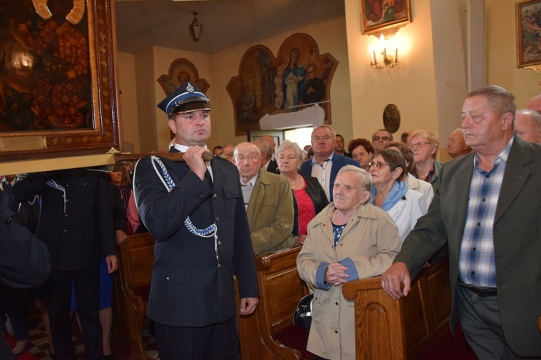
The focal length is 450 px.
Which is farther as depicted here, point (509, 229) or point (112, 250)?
point (112, 250)

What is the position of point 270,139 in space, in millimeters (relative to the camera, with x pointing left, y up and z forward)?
(0, 661, 7235)

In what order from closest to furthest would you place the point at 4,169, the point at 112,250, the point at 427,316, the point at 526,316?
1. the point at 4,169
2. the point at 526,316
3. the point at 427,316
4. the point at 112,250

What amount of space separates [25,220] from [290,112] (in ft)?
28.4

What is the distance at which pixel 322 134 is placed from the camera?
4.99 metres

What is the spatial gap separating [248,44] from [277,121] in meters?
2.59

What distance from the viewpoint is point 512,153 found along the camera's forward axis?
6.97 feet

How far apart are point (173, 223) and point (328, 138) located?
324cm

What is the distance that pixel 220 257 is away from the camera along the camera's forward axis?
7.28 feet

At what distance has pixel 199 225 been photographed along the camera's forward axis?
7.20 ft

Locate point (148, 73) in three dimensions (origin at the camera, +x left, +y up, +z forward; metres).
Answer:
(3.62, 3.14, 13.19)

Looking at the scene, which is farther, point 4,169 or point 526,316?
point 526,316

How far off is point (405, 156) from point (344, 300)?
1724 millimetres

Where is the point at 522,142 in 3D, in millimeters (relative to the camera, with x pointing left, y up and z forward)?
(-1219, 180, 2159)

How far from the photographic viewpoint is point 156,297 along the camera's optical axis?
7.12 ft

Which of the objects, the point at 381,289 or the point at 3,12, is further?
the point at 381,289

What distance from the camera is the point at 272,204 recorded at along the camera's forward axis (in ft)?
11.8

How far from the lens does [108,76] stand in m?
1.96

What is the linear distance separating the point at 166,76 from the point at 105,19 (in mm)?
11686

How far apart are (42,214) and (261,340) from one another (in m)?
2.00

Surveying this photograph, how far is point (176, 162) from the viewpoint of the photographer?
7.49 ft

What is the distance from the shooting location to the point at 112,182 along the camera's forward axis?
430 centimetres

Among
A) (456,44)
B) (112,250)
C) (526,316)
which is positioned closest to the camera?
(526,316)
